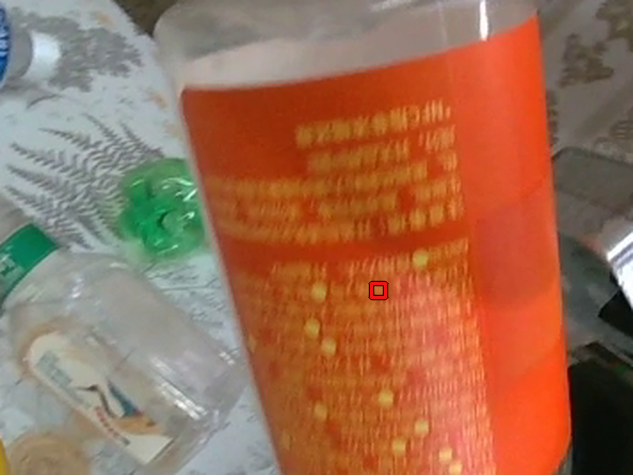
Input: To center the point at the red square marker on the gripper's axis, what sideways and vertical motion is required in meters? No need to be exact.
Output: Correction is 0.00 m to the right and 0.02 m up.
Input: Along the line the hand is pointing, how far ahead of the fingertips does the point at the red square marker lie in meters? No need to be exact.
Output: Around 0.01 m to go.
